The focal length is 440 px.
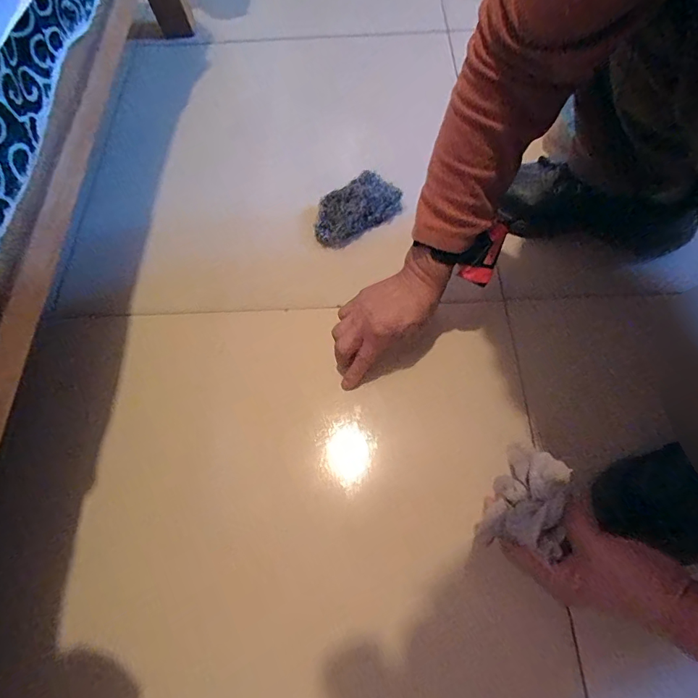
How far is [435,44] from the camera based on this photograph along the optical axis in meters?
0.863

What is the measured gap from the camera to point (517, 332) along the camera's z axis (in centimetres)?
57.6

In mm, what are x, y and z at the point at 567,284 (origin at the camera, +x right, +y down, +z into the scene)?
(295, -88, 588)

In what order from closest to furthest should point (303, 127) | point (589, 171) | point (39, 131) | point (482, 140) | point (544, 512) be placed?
point (544, 512) < point (482, 140) < point (39, 131) < point (589, 171) < point (303, 127)

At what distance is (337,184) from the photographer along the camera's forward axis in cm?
88.9

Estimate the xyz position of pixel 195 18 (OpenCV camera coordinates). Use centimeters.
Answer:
(-31.5, -67.7, 89.1)

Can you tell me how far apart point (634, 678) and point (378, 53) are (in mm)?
1029

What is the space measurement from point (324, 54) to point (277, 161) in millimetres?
237

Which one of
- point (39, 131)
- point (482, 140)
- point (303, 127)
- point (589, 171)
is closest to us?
point (482, 140)

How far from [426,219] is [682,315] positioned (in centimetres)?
35.7

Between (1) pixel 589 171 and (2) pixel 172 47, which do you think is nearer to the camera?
(1) pixel 589 171

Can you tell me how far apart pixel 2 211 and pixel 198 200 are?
42.8 cm

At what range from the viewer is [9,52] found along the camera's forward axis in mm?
375

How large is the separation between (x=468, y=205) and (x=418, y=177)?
1.812 feet

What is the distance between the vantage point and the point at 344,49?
2.840 ft

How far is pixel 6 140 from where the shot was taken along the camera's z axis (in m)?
0.371

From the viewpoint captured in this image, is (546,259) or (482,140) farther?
(546,259)

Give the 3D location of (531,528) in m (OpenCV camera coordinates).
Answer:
(0.135, 0.134, 0.324)

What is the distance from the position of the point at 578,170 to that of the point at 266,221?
520mm

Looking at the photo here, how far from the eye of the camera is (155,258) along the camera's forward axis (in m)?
0.714

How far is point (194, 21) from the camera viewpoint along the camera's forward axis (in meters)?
0.890

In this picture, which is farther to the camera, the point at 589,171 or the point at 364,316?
the point at 589,171

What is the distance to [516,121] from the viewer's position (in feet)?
1.188
